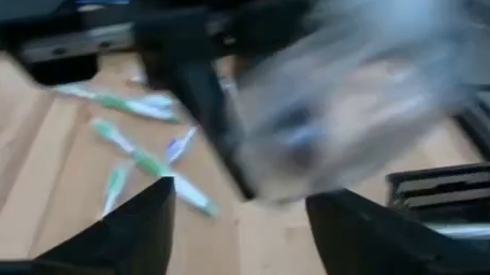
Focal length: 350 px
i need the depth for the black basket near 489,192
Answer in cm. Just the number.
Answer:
35.4
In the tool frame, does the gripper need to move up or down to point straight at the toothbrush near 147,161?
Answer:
down
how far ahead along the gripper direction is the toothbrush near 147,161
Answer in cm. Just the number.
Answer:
25.5
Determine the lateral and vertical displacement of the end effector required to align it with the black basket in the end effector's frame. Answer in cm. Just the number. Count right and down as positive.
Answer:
28.1, 12.9
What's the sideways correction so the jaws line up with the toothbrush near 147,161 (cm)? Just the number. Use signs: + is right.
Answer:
-7.6
